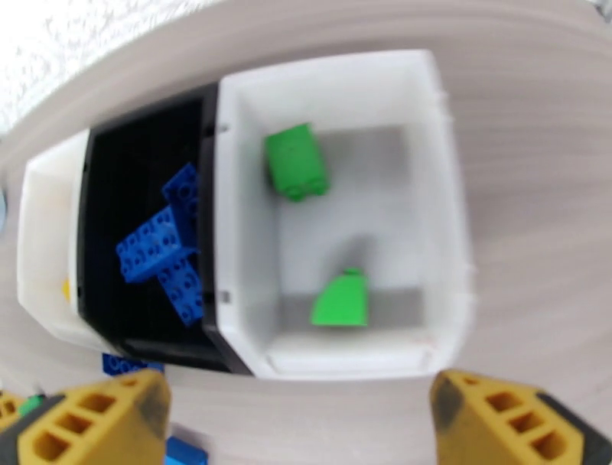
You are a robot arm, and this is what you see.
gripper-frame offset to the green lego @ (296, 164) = Left: 0.007 m, then up: 0.033 m, then forward: 0.137 m
